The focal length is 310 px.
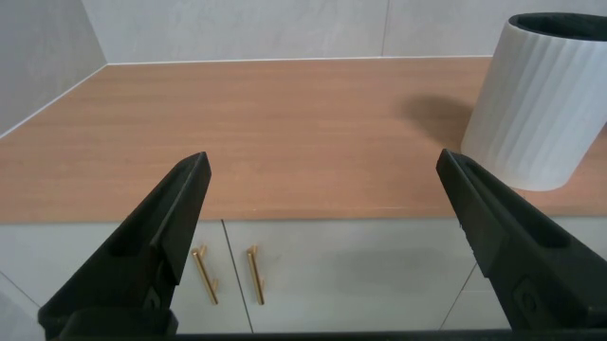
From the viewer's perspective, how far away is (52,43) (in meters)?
0.64

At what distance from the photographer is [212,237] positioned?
411 millimetres

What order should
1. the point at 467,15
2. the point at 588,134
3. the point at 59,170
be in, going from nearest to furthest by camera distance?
the point at 588,134, the point at 59,170, the point at 467,15

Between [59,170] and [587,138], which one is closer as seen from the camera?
[587,138]

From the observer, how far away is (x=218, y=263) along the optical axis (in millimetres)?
457

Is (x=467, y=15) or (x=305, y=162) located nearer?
(x=305, y=162)

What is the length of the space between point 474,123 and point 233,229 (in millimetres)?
351

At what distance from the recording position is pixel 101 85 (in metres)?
0.70

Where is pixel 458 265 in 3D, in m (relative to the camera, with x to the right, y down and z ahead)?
(0.243, 0.141, 0.471)

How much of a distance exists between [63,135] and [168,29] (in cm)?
38.8

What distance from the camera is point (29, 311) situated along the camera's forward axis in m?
0.56

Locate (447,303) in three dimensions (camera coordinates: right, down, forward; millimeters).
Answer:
(267, 236, 557)

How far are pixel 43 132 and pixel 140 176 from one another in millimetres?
264

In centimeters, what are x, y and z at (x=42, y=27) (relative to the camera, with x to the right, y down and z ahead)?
(-51.7, -29.4, 61.9)

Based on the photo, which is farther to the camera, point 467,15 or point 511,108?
point 467,15

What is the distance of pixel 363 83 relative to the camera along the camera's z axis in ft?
2.23

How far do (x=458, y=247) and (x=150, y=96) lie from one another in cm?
64.1

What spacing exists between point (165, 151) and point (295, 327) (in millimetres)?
415

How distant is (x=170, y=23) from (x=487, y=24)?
2.585 ft

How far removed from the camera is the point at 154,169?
44.2cm

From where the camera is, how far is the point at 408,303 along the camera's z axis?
55.4 cm

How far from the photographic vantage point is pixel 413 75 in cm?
71.9

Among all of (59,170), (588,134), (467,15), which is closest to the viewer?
(588,134)
